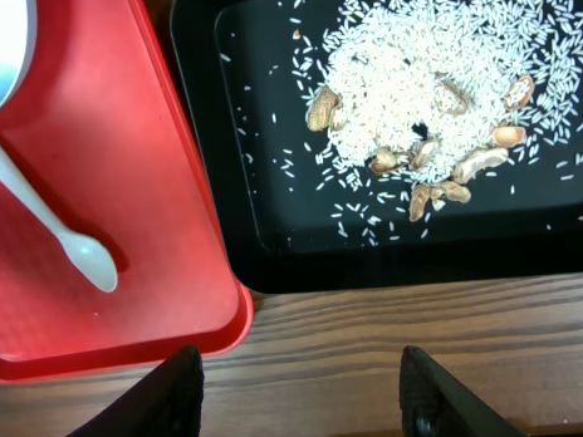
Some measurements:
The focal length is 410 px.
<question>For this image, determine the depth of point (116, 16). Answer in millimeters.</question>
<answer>252</answer>
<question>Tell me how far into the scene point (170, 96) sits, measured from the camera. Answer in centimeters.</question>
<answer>25.0</answer>
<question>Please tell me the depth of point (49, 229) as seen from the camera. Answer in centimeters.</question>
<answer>31.0</answer>
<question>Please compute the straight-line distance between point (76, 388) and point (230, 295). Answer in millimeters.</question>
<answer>201</answer>
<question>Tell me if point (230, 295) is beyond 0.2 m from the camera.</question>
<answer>Yes</answer>
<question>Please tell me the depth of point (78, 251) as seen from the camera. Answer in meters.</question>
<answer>0.313</answer>
